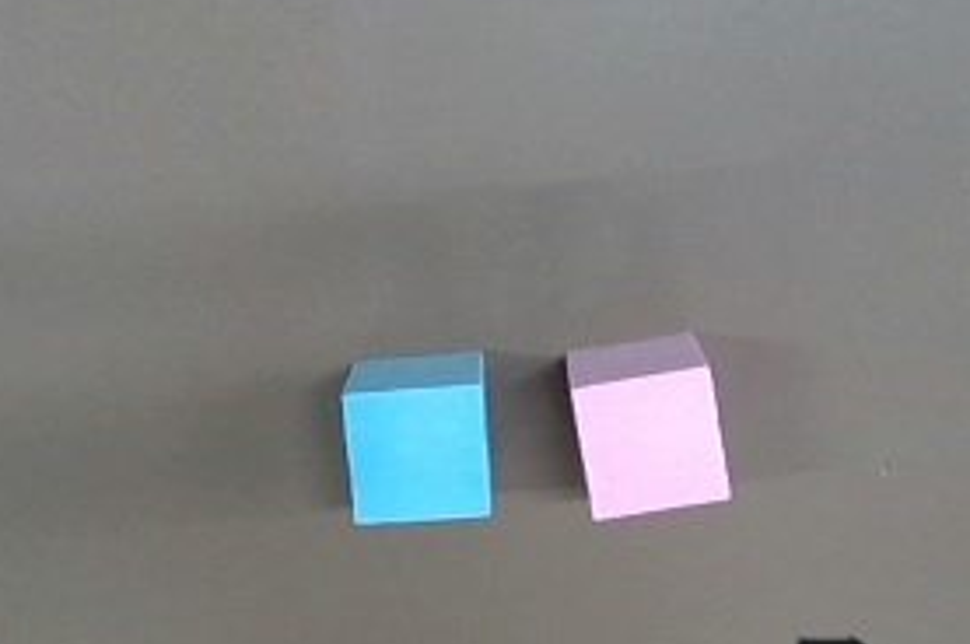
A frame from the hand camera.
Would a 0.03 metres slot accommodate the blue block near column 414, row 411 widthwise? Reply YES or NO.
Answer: NO
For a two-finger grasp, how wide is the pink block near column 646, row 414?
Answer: 0.060 metres
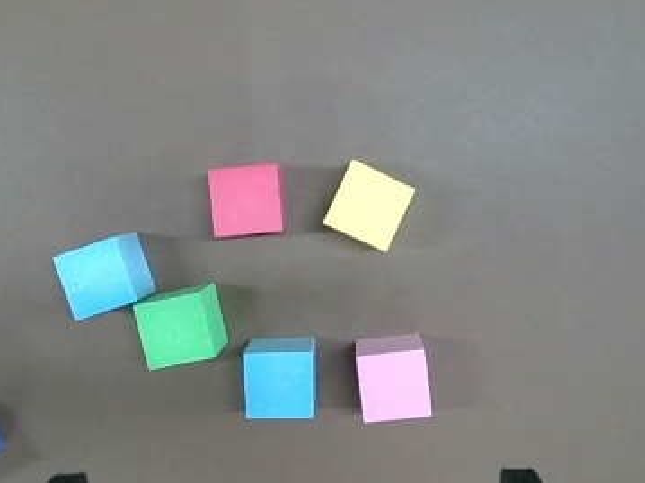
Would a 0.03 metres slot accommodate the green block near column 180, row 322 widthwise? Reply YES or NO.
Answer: NO
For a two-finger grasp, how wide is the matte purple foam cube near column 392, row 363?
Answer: 0.060 metres
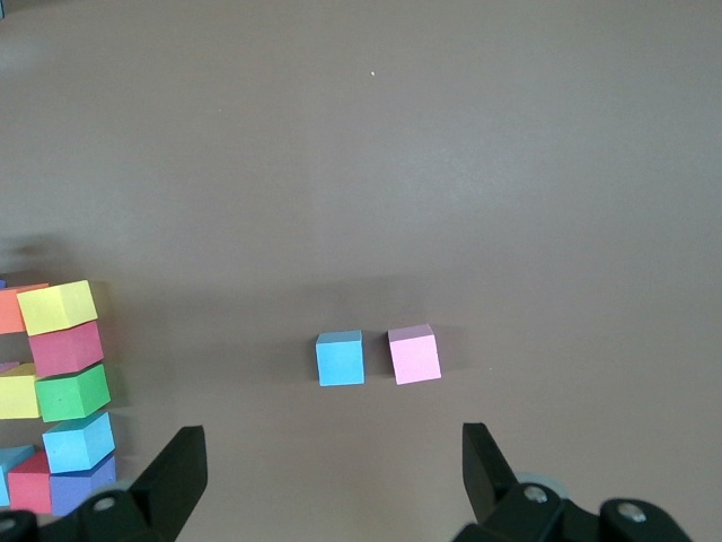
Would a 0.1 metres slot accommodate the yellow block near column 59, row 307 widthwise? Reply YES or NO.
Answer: YES
